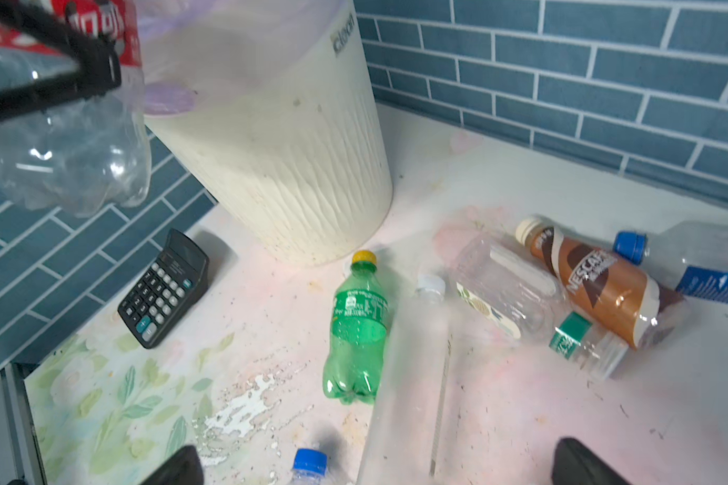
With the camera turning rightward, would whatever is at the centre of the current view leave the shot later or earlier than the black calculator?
later
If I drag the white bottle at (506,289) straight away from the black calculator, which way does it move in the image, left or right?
right
